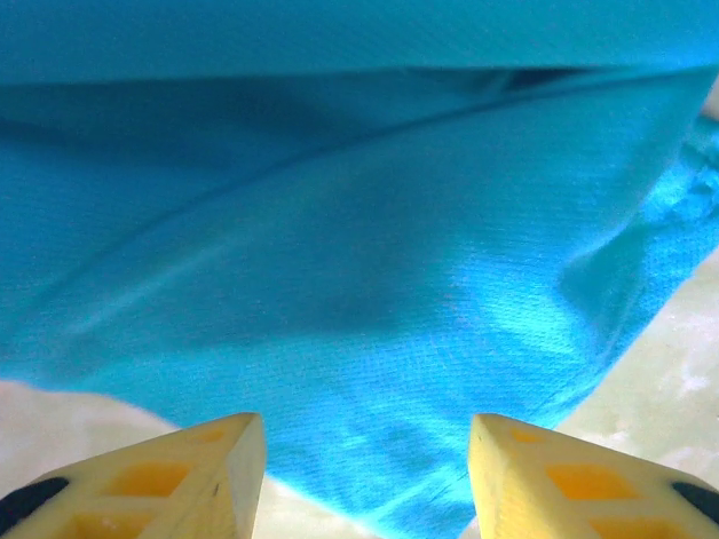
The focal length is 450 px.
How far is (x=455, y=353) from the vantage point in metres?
0.122

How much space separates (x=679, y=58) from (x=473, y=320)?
76 mm

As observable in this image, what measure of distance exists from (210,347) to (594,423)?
0.115 m

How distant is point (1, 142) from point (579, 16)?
129mm

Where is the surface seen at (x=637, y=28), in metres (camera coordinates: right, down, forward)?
(0.060, -0.052, 0.096)

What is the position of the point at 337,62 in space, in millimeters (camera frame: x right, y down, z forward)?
(-5, -45, 96)

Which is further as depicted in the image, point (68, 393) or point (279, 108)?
point (68, 393)

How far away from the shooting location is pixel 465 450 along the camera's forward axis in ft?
0.441

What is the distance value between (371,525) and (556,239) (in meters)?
0.105

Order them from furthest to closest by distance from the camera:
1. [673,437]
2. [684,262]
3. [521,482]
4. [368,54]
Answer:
[673,437] → [684,262] → [368,54] → [521,482]

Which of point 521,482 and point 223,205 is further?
point 223,205

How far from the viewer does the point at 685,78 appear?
0.102 meters

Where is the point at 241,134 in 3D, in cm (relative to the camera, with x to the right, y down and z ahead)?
(-2.7, -3.1, 10.2)

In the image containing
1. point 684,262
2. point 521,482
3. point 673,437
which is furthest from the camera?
point 673,437

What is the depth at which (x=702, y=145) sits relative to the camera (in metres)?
0.106

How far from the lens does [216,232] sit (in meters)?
0.107

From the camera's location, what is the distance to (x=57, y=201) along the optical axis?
10.4 centimetres

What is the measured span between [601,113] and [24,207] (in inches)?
5.34

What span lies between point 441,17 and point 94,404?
13.1cm

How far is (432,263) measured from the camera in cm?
11.2

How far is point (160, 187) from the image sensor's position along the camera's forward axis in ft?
0.342

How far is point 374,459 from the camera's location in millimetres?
134

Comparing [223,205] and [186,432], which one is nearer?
[186,432]
